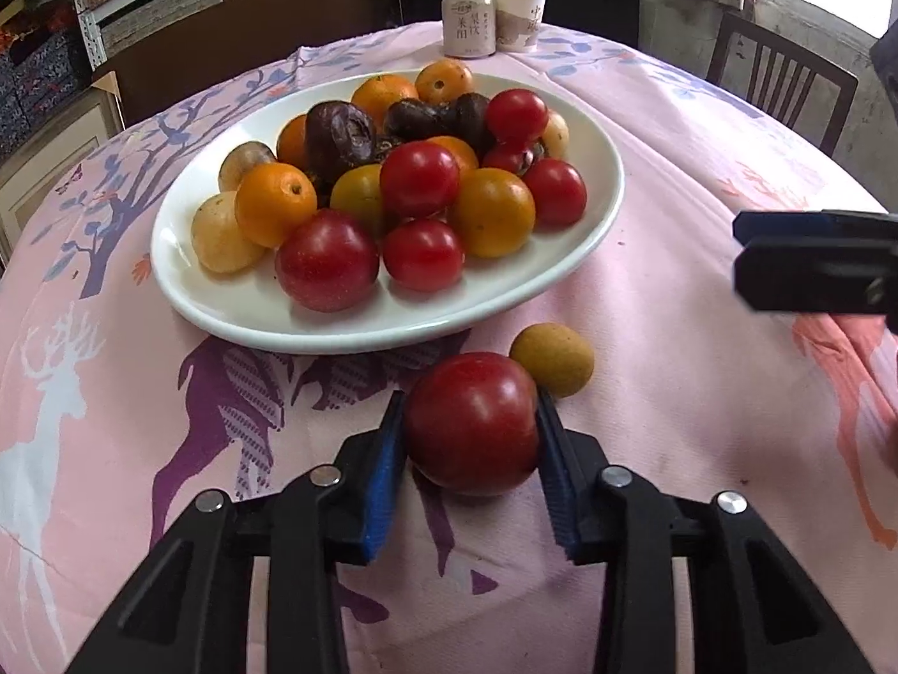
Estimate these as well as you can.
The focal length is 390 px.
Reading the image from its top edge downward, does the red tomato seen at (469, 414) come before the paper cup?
no
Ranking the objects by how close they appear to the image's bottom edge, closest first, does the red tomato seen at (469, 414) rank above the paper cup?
yes
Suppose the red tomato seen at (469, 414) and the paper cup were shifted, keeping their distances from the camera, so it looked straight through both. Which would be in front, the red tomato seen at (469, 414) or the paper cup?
the red tomato
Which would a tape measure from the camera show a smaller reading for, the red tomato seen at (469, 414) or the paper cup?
the red tomato
